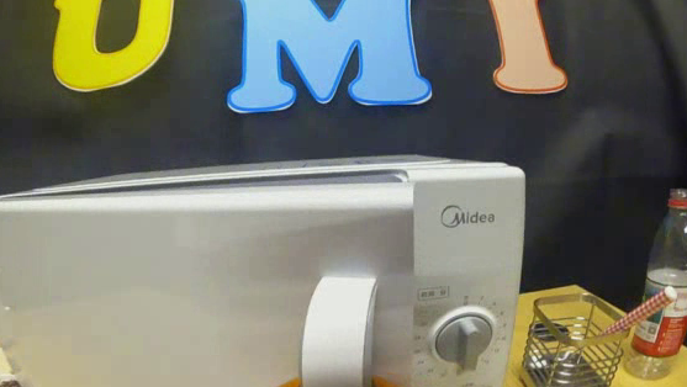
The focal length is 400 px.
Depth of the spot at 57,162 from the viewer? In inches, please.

23.4 inches

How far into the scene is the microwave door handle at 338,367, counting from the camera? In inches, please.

4.1 inches

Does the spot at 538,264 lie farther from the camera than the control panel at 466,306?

Yep

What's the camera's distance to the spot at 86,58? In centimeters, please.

59.4 centimeters

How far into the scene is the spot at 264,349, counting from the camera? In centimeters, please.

12.6 centimeters

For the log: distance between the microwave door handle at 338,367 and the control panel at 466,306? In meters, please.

0.123 meters

